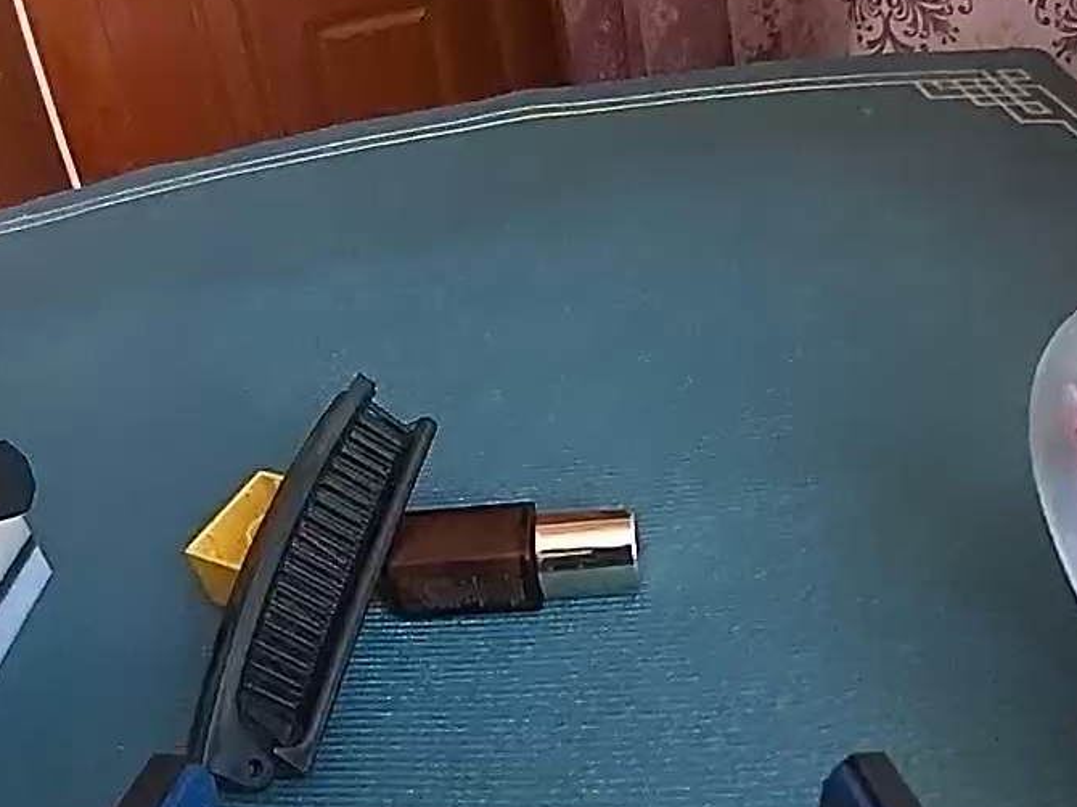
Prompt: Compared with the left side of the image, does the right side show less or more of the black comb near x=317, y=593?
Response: less

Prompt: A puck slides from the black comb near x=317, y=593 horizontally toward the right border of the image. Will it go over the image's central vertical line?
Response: yes

